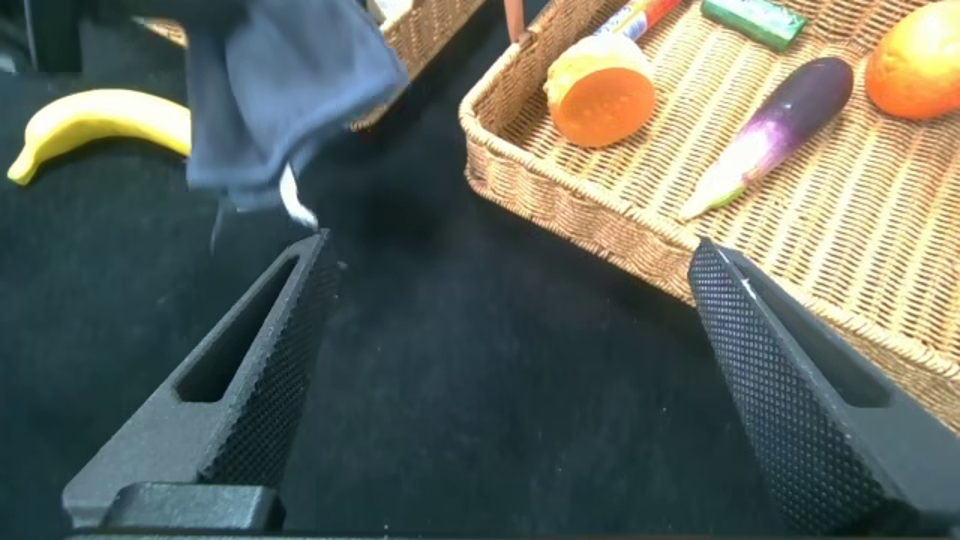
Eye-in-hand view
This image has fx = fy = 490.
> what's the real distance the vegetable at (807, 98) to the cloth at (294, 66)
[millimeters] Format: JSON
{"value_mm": 343}
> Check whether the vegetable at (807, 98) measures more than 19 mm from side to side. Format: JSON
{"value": true}
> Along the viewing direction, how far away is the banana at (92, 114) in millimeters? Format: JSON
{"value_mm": 393}
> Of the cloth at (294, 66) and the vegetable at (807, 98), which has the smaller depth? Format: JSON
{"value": "cloth"}
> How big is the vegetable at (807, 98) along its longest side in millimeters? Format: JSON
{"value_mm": 169}
